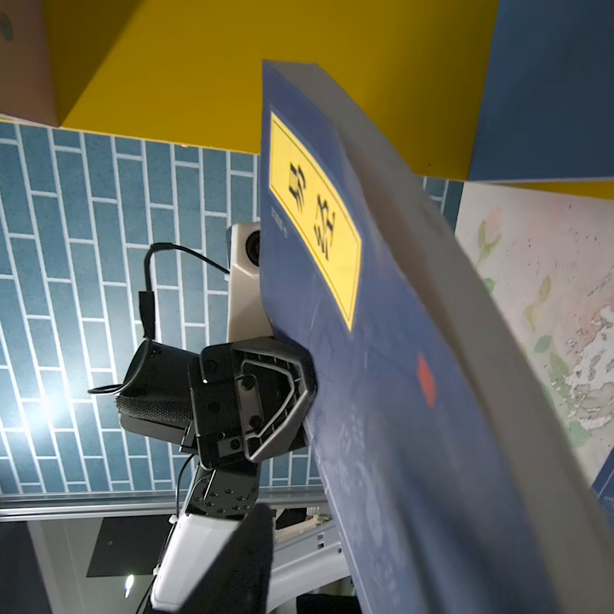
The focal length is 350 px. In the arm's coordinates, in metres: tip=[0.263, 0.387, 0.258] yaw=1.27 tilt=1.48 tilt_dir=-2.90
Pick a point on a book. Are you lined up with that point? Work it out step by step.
Book: at (467, 512)
Going straight down, the gripper lands: right of the picture
Gap right in the picture ≈ 0.035 m, after correcting for the viewing angle (in raw pixels, the point is left of the landing spot)
Gap up in the picture ≈ -0.002 m
Picture right, in the arm's axes = (cos(yaw), sin(yaw)) = (cos(1.27), sin(1.27)) = (0.296, 0.955)
Picture up, in the arm's axes = (-sin(yaw), cos(yaw)) = (-0.955, 0.296)
Move = gap right × picture right + gap up × picture up = 0.035 × (0.296, 0.955) + (-0.002) × (-0.955, 0.296) = (0.012, 0.033) m
Goal = tip + move = (0.263, 0.387) + (0.012, 0.033) = (0.275, 0.420) m
Length of the move = √(0.012² + 0.033²) = 0.035 m
Lined up (within 0.02 m)? 0.035 ≥ 0.02, so no
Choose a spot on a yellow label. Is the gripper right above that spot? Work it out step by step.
Yellow label: at (307, 195)
Going straight down, the gripper lands: right of the picture
Gap right in the picture ≈ 0.030 m, after correcting for the viewing angle (in raw pixels, the point is left of the landing spot)
Gap up in the picture ≈ 0.084 m
Picture right, in the arm's axes = (cos(yaw), sin(yaw)) = (cos(1.27), sin(1.27)) = (0.296, 0.955)
Picture up, in the arm's axes = (-sin(yaw), cos(yaw)) = (-0.955, 0.296)
Move = gap right × picture right + gap up × picture up = 0.030 × (0.296, 0.955) + 0.084 × (-0.955, 0.296) = (-0.071, 0.054) m
Goal = tip + move = (0.263, 0.387) + (-0.071, 0.054) = (0.192, 0.441) m
Length of the move = √((-0.071)² + 0.054²) = 0.089 m
Lined up (within 0.02 m)? 0.089 ≥ 0.02, so no
